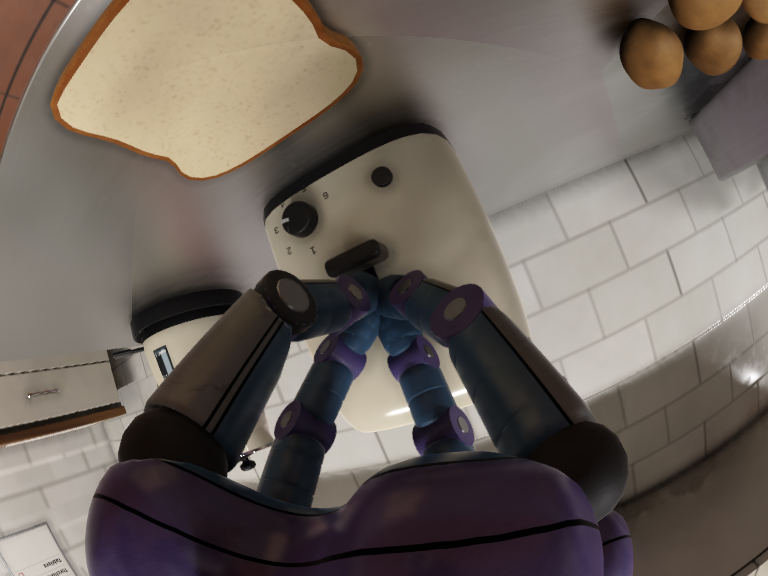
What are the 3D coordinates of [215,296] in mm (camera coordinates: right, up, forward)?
(-211, -11, 365)

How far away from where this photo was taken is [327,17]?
0.10m

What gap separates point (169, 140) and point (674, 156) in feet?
2.67

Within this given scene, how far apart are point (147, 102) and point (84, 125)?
2.9cm

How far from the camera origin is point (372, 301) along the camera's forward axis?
0.489 ft

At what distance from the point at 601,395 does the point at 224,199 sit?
2.185ft

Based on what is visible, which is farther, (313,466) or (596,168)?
(596,168)

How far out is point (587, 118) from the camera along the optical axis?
0.27 meters

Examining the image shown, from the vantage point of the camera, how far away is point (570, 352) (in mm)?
521

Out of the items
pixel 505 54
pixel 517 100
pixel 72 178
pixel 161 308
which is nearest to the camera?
pixel 72 178

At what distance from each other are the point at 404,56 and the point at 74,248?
249 millimetres

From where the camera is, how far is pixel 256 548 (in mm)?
34

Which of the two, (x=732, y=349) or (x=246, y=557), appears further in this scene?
(x=732, y=349)

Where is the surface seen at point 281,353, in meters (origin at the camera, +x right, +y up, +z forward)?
(-0.027, -0.017, 0.081)

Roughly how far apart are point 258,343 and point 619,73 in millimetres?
340

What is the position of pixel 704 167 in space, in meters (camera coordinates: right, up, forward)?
(0.703, 0.264, 0.414)

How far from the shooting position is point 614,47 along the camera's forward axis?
0.15 meters

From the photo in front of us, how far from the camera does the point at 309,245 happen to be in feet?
0.68

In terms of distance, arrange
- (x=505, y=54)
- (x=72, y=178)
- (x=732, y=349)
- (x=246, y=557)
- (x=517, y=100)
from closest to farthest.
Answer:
(x=246, y=557)
(x=72, y=178)
(x=505, y=54)
(x=517, y=100)
(x=732, y=349)

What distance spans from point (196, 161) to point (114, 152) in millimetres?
47

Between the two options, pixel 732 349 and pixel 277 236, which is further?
pixel 732 349

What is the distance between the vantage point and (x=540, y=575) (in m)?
0.02

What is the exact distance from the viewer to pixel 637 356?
1.561ft
